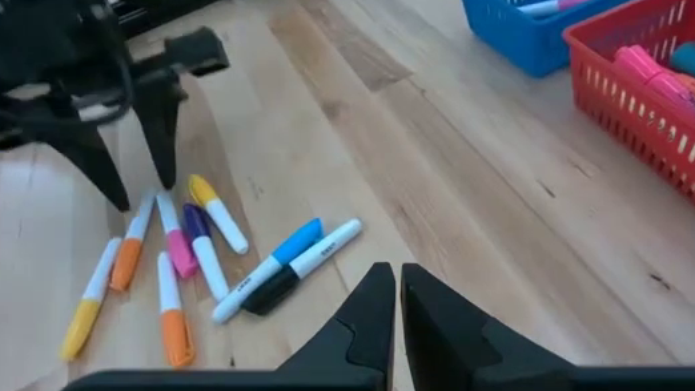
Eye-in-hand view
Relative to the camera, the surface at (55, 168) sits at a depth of 39.8 centimetres.
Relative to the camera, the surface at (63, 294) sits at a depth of 30.2 centimetres.
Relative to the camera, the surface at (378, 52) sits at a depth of 39.6 centimetres.
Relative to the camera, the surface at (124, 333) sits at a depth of 27.1 centimetres.
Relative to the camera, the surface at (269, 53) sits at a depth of 43.7 centimetres.
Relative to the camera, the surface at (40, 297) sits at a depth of 30.5 centimetres.
